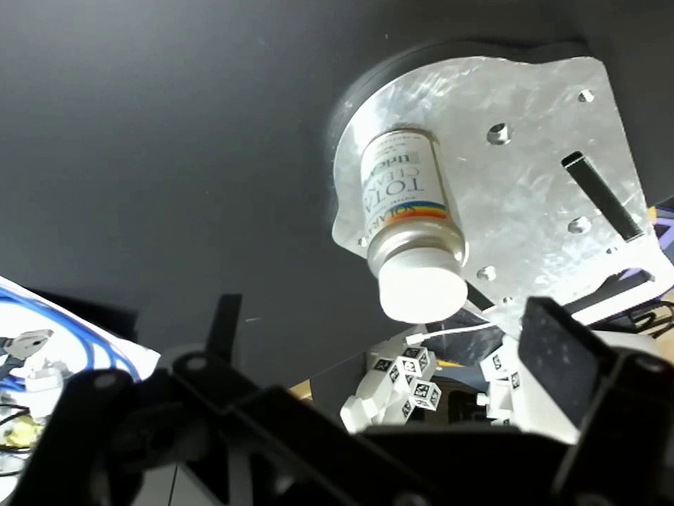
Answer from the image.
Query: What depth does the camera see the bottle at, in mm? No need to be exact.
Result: Depth: 245 mm.
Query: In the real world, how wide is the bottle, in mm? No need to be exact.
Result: I'd put it at 42 mm.
